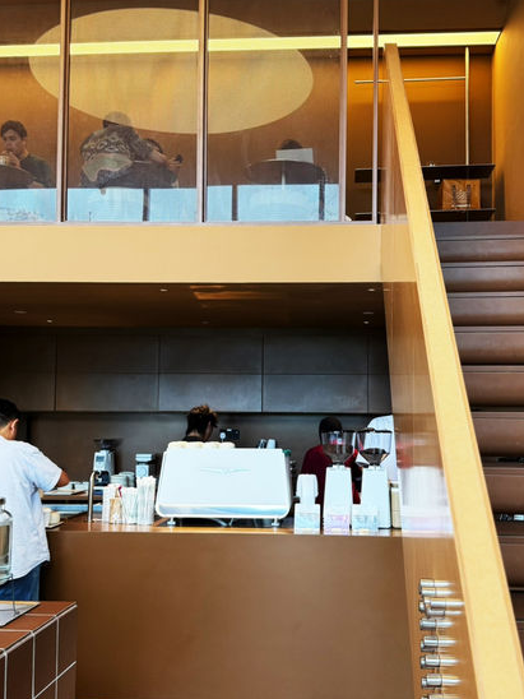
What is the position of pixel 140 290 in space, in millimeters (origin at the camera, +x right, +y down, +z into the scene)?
(-748, -364, 5268)

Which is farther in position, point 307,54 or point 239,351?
point 239,351

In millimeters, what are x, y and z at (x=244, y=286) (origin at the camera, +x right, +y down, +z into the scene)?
(-105, -377, 5093)

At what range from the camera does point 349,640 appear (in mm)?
4142

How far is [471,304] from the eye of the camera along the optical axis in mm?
3555

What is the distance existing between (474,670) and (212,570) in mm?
3265

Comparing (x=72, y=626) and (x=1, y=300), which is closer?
(x=72, y=626)

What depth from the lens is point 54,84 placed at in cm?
521

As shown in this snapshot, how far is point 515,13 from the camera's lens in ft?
22.0

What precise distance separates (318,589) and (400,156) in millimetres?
2206

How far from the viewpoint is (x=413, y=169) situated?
3.00 meters

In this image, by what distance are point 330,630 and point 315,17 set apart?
356cm

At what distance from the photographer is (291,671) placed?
416 cm

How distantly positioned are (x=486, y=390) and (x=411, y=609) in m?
0.85

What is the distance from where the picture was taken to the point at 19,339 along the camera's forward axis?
311 inches

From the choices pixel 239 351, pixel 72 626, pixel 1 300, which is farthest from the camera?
pixel 239 351

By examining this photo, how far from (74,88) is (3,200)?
0.80 meters

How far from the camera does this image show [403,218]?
125 inches

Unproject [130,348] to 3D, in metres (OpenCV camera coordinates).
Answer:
(-1.20, 0.00, 7.80)

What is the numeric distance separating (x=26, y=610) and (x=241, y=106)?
10.8 ft

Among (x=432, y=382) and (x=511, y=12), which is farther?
(x=511, y=12)

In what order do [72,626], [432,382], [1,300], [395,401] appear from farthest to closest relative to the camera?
[1,300] > [395,401] > [72,626] > [432,382]

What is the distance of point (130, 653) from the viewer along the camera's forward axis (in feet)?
14.0
